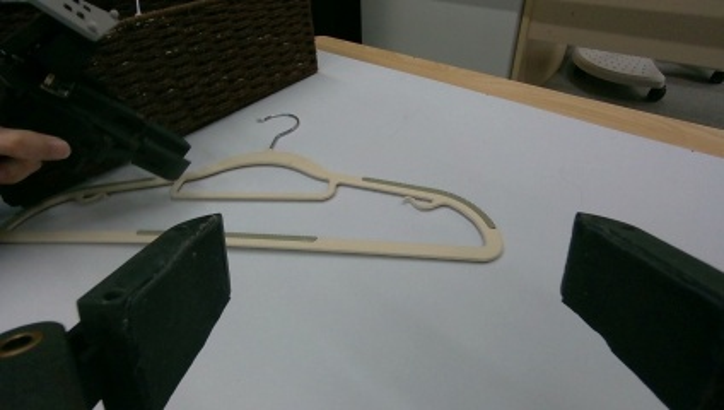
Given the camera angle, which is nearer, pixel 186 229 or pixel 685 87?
pixel 186 229

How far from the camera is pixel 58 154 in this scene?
0.257 m

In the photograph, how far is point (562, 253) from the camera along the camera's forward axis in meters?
0.255

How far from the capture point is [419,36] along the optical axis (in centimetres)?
153.9

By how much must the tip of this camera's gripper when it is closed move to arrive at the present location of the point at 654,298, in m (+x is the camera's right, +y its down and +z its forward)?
(0.047, 0.011, -0.042)

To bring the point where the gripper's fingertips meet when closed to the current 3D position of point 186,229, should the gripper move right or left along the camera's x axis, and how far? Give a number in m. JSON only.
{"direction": "left", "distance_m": 0.047}

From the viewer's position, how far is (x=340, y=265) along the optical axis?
0.263 meters

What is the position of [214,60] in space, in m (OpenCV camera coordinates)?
(-0.160, -0.157, 0.403)

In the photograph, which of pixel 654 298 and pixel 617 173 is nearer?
pixel 654 298

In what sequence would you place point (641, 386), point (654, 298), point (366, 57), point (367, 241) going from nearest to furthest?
point (654, 298) → point (641, 386) → point (367, 241) → point (366, 57)

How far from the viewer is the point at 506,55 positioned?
4.607 feet

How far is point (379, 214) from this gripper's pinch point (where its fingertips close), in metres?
0.186

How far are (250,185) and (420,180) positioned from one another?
15.5 centimetres

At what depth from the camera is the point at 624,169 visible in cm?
31.5

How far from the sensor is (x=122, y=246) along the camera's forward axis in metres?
0.293

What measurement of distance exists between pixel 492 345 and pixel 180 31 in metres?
0.390

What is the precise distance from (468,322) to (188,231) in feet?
0.615

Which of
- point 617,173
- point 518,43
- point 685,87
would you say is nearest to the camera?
point 617,173

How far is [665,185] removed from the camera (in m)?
0.297

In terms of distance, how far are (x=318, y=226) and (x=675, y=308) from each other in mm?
245

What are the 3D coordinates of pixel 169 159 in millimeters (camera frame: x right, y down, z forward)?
(-159, -37, 307)

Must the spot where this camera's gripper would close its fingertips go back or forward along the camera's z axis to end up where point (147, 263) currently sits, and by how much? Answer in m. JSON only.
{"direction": "back", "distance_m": 0.045}

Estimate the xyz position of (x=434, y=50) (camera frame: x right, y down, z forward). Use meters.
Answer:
(0.304, -0.641, 1.539)

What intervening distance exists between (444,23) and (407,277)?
145.4 centimetres

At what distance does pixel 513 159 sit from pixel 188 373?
302mm

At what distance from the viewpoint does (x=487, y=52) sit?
143.6cm

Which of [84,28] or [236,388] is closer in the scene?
[236,388]
